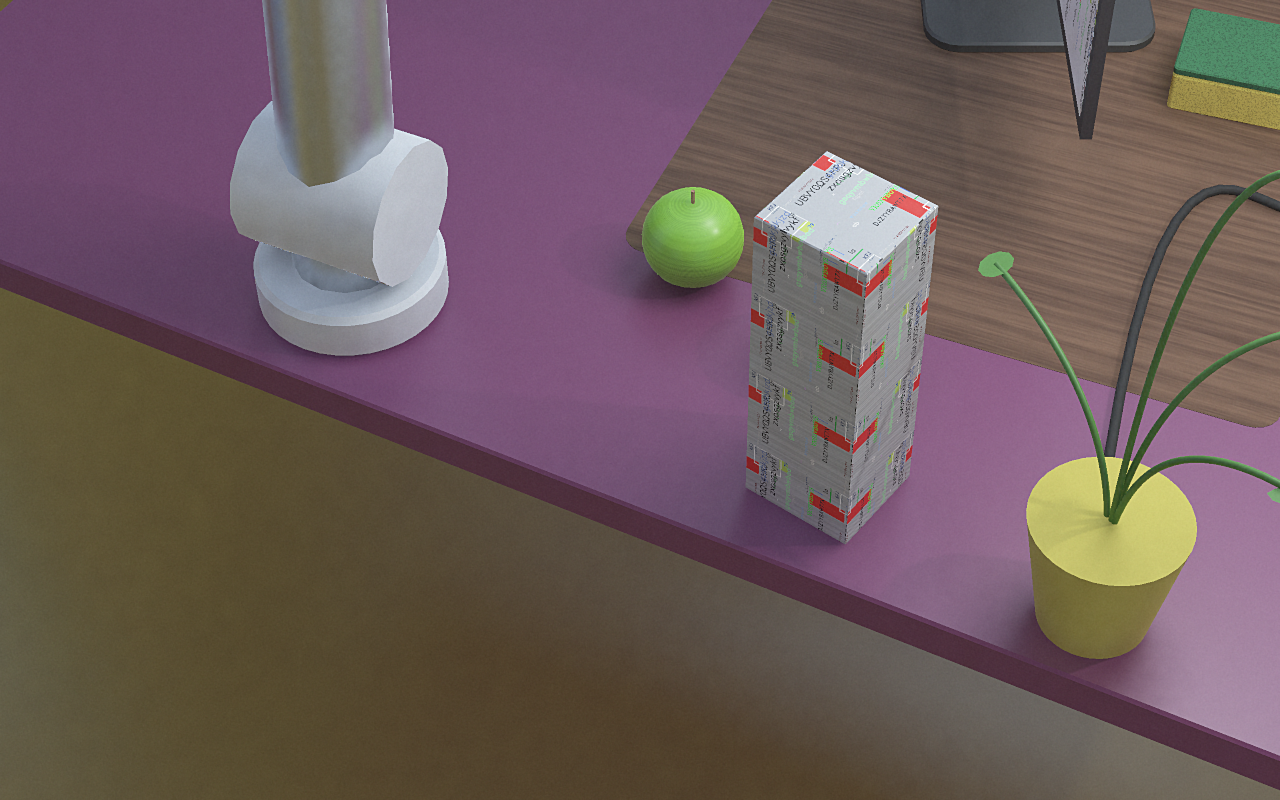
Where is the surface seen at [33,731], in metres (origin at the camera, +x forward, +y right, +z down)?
(2.113, -0.543, 0.297)

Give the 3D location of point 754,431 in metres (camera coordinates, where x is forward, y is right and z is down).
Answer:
(1.405, 0.068, 0.019)

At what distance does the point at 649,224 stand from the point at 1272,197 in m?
0.436

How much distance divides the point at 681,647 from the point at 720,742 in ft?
0.363

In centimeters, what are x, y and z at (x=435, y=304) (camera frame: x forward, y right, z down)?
(154.0, -13.3, -6.2)

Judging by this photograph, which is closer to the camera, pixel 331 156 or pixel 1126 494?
pixel 1126 494

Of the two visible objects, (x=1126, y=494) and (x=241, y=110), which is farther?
(x=241, y=110)

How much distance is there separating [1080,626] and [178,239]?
670mm

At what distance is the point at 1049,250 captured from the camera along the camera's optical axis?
5.209 ft

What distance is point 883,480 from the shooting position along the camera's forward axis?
141.8 cm

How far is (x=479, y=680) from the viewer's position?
7.038 ft

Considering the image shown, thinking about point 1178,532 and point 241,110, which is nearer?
point 1178,532

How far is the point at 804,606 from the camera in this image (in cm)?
219.8

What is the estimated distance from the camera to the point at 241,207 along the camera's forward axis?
4.866 feet

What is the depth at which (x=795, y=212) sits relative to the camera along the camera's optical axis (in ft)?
4.213

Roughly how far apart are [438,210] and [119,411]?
95.0 cm

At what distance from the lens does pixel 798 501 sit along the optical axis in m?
1.420

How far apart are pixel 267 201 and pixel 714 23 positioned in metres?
0.437

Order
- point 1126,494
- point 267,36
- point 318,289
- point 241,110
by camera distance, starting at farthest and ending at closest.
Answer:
point 241,110
point 318,289
point 267,36
point 1126,494

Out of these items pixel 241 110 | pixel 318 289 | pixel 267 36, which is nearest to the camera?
pixel 267 36

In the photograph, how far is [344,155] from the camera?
4.728 feet

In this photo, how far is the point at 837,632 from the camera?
2.177 m

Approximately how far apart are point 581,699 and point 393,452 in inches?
14.02
